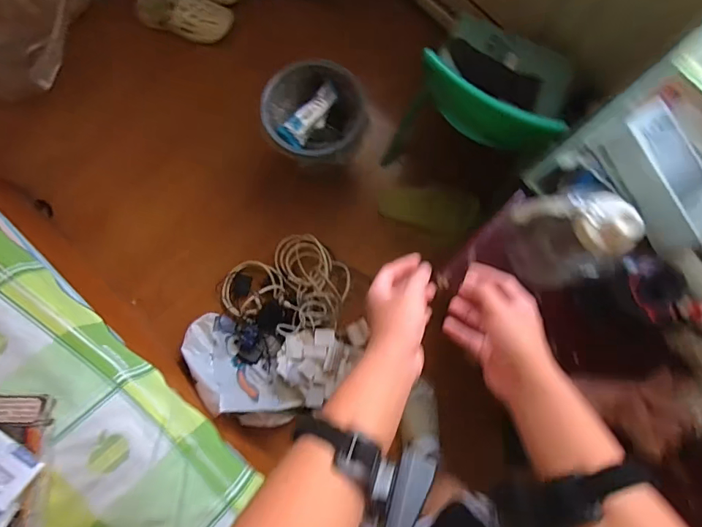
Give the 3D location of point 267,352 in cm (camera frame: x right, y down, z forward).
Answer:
(-21.9, 23.3, 119.3)

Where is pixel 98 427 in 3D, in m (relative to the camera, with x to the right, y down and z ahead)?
(-0.443, 0.286, 0.798)

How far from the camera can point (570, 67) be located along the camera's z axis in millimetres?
985

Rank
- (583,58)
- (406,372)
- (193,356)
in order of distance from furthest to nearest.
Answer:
1. (193,356)
2. (583,58)
3. (406,372)

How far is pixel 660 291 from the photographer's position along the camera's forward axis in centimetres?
58.5

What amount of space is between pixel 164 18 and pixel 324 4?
1.600 ft

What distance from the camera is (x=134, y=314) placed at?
1.17 m

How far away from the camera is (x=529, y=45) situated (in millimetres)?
1002

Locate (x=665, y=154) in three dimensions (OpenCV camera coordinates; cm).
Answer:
(40.3, -13.9, 58.4)

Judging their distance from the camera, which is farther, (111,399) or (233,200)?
(233,200)

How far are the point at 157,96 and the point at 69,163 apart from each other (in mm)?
298

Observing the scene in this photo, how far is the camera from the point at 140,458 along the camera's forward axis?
796 millimetres

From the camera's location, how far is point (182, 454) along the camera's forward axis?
0.81 metres

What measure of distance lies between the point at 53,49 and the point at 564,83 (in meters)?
1.29

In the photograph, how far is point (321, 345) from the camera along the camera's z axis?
112.0cm

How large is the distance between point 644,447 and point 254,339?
86.4 centimetres

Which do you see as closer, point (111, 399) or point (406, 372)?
point (406, 372)

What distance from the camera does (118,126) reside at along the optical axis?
1.17m

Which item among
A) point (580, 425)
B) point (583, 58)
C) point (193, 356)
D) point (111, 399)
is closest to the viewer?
point (580, 425)

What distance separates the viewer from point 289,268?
1.20m

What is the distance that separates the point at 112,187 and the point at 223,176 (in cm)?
28.2

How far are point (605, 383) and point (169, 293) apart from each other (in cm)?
102.3

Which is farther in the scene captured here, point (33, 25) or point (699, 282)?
point (33, 25)
